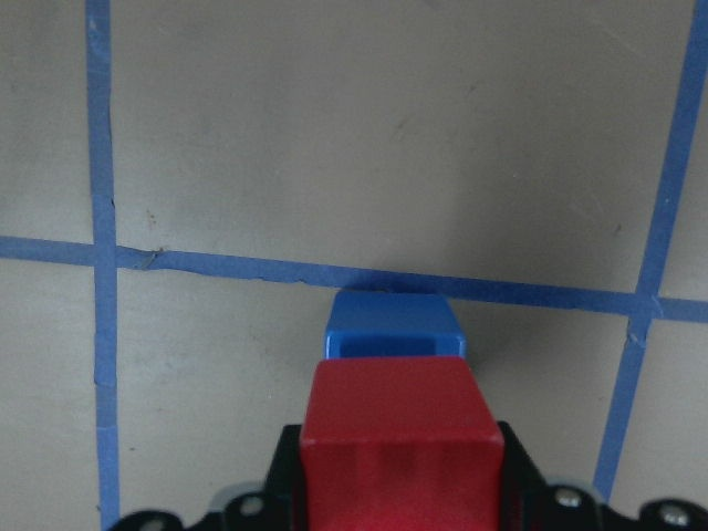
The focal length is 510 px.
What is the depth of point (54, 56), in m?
0.206
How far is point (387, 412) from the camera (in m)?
0.134
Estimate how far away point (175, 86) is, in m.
0.208
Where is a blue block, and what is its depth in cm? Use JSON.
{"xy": [370, 323], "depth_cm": 18.5}
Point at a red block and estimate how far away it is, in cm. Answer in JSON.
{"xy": [402, 443], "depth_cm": 12.3}
